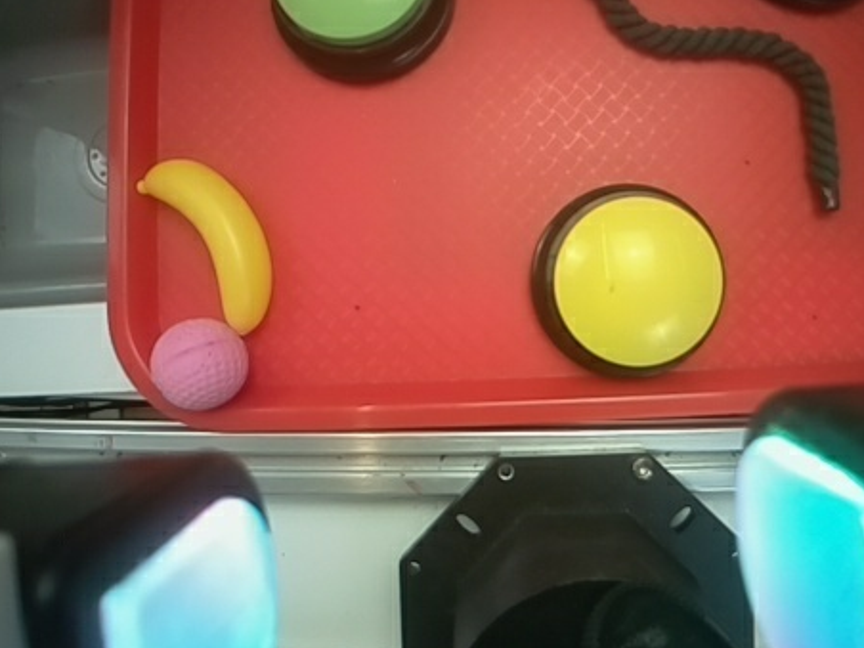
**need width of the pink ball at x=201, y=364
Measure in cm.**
roughly 4.2 centimetres

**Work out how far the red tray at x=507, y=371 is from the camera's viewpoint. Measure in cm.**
roughly 29.4 centimetres

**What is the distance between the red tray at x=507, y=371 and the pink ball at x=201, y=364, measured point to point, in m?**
roughly 0.135 metres

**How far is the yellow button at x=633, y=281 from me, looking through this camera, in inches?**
roughly 10.3 inches

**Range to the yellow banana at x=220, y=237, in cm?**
roughly 28.4 centimetres

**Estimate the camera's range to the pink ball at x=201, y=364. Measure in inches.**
roughly 10.7 inches

